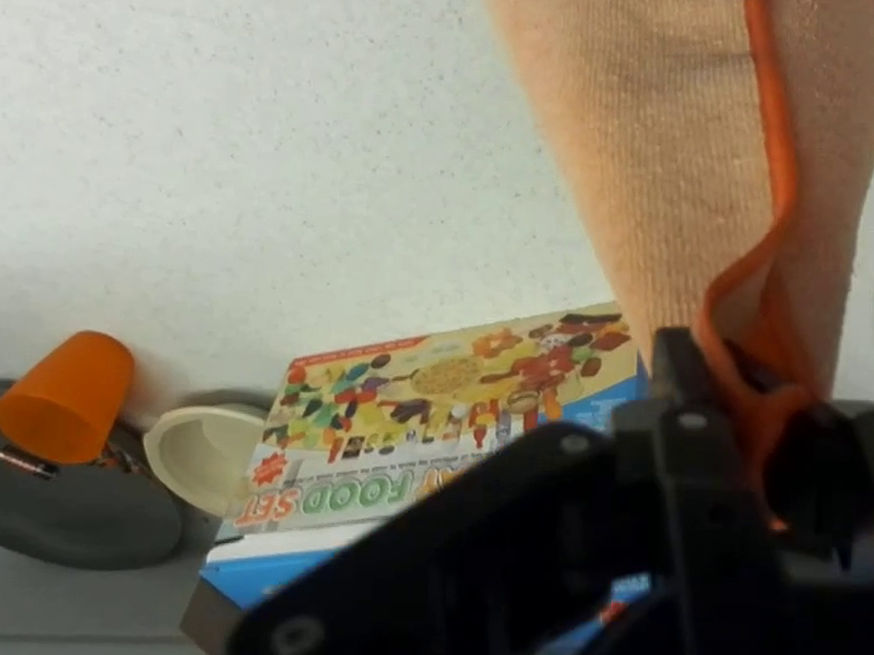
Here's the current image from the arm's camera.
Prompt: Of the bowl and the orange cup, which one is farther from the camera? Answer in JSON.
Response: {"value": "bowl"}

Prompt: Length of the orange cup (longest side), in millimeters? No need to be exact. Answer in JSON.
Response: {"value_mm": 101}

